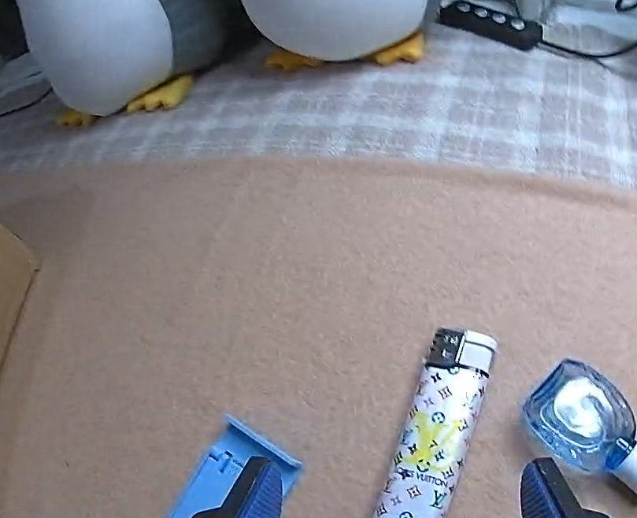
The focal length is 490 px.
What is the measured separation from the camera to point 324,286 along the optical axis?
206 millimetres

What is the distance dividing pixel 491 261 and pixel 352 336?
0.064 metres

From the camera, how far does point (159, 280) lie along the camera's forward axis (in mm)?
241

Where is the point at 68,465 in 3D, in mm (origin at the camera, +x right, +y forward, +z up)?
(-128, 201, -94)

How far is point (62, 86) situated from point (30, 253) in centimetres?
14.4

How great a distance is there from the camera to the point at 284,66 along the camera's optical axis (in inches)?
12.22

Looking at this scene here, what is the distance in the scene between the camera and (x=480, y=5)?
0.951 ft

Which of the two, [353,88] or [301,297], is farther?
[353,88]

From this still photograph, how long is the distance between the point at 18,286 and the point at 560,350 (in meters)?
0.303

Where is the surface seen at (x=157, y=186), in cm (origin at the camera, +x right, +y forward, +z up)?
(-9.9, 28.4, 4.6)

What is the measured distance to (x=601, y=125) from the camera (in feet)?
0.697

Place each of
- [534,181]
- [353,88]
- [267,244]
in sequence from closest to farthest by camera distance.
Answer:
[534,181], [267,244], [353,88]

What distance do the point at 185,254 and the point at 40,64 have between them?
0.820 ft

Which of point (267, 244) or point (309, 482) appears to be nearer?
point (309, 482)

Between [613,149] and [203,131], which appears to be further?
[203,131]

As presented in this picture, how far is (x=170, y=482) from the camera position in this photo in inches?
7.10

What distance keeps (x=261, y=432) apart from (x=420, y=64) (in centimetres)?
22.6

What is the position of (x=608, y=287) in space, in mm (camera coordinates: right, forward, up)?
(113, 166, -8)

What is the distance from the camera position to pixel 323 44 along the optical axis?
27.3 centimetres

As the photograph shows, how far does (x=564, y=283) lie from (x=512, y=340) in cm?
3.3

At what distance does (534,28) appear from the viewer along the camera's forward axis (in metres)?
0.257

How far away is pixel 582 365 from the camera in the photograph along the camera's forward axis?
144 millimetres

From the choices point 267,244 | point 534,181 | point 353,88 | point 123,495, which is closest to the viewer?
point 123,495
